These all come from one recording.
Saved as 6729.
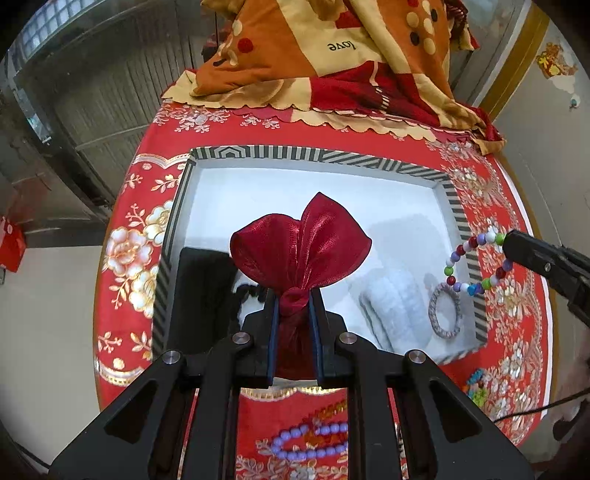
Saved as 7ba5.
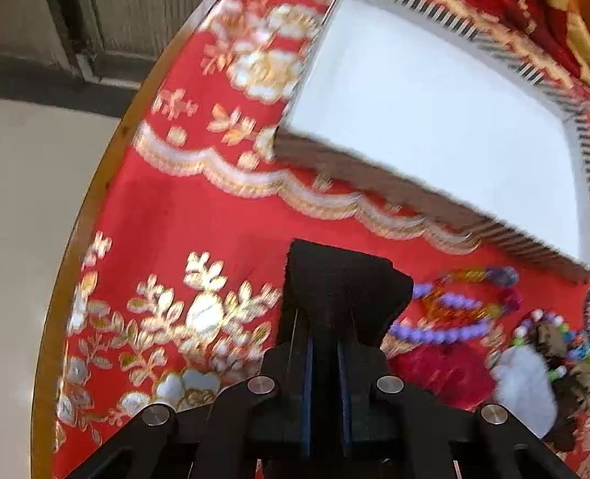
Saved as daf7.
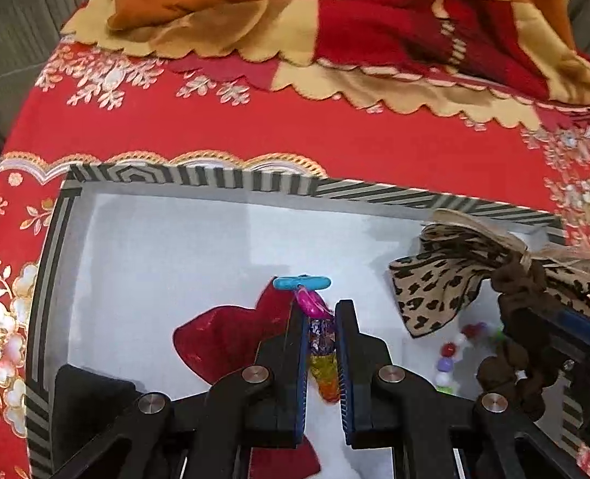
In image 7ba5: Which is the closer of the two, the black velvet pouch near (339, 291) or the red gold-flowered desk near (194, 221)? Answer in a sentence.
Of the two, the black velvet pouch near (339, 291) and the red gold-flowered desk near (194, 221), the one nearest the camera is the black velvet pouch.
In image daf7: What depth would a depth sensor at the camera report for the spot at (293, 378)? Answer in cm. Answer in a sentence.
Along the camera's viewing axis, the spot at (293, 378) is 8 centimeters out.
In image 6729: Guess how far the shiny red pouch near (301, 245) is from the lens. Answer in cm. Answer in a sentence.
By my estimate, the shiny red pouch near (301, 245) is 11 centimeters from the camera.
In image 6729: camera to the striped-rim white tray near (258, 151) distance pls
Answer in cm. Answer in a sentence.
The striped-rim white tray near (258, 151) sits 23 centimeters from the camera.
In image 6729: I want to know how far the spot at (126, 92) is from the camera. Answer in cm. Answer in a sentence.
The range from the camera to the spot at (126, 92) is 45 centimeters.
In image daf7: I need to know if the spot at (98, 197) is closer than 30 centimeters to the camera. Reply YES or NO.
YES
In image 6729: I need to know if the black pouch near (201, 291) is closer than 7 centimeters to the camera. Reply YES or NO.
NO
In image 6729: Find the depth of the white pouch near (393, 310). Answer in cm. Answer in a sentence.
The distance from the camera to the white pouch near (393, 310) is 17 centimeters.
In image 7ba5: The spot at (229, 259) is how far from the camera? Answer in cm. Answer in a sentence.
Along the camera's viewing axis, the spot at (229, 259) is 19 centimeters out.
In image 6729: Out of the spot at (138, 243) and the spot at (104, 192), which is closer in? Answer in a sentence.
Of the spot at (138, 243) and the spot at (104, 192), the shallower in depth is the spot at (138, 243).
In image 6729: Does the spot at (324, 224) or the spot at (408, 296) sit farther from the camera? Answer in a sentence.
Measured from the camera, the farther of the spot at (324, 224) and the spot at (408, 296) is the spot at (408, 296).
